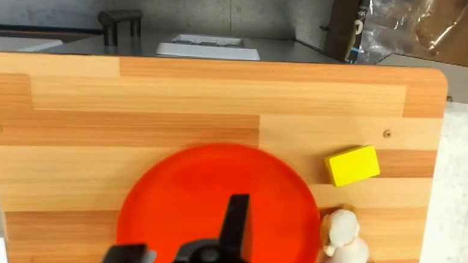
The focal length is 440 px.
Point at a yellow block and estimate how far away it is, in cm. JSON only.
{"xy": [353, 165], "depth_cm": 40.8}
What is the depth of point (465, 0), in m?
0.94
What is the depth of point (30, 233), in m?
0.40
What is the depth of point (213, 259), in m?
0.11
